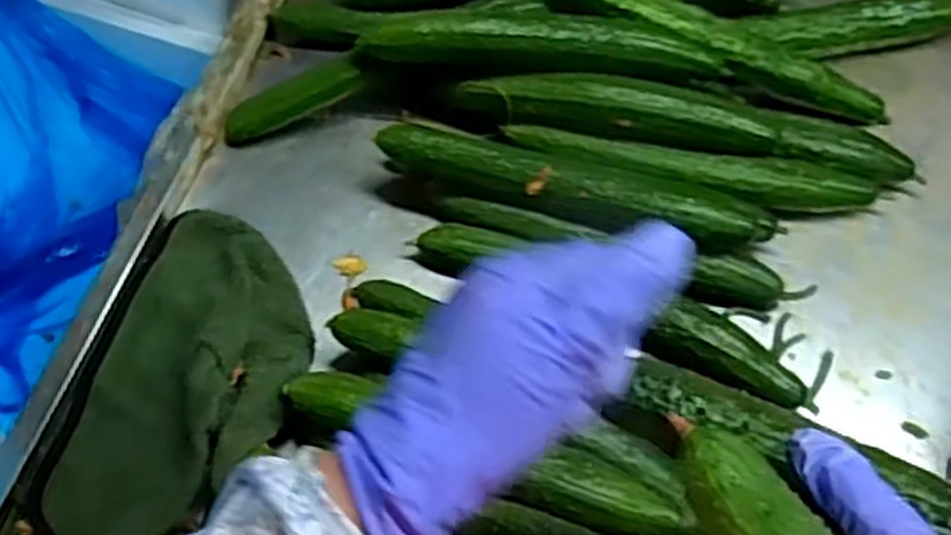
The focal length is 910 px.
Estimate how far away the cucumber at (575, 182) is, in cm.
59.2
